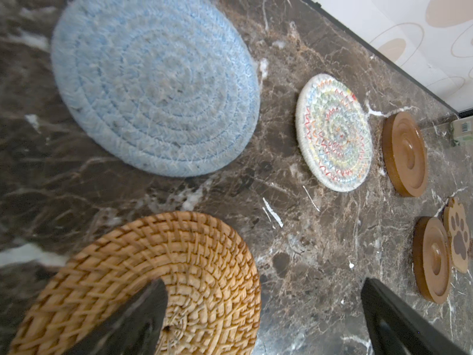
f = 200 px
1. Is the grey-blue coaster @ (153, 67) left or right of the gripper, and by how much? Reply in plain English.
With respect to the gripper tips, the lateral displacement of the grey-blue coaster @ (153, 67) is 5.8 cm left.
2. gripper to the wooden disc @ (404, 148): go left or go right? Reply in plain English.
To center on the wooden disc @ (404, 148), the arm must translate right.
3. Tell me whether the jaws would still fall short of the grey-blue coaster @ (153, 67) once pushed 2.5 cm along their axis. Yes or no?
Yes.
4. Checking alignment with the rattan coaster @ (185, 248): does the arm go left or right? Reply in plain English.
The rattan coaster @ (185, 248) lies to the gripper's left.
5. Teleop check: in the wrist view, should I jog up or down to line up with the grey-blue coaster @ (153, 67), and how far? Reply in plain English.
In the gripper frame, the vertical correction needed to align with the grey-blue coaster @ (153, 67) is 8.9 cm up.
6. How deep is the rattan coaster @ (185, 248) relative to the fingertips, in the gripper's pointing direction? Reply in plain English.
The axial distance from the jaws to the rattan coaster @ (185, 248) is 1.8 cm.
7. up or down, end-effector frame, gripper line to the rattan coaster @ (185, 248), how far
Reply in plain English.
In the eye-in-hand camera, the up/down gap between the gripper's aim and the rattan coaster @ (185, 248) is 0.8 cm up.
